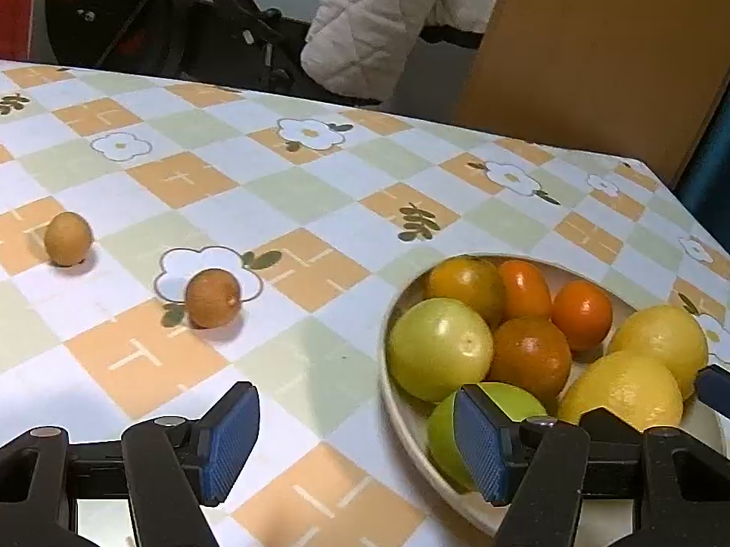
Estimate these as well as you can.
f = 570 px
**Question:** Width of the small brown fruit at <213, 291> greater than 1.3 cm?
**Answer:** yes

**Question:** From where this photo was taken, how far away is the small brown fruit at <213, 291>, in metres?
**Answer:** around 0.252 m

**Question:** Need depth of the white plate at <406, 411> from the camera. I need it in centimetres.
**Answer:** around 23.6 cm

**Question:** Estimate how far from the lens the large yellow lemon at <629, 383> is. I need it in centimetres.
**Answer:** around 22.0 cm

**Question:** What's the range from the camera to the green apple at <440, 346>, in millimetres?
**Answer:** around 236 mm

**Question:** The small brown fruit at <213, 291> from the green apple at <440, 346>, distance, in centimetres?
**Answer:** around 10.4 cm

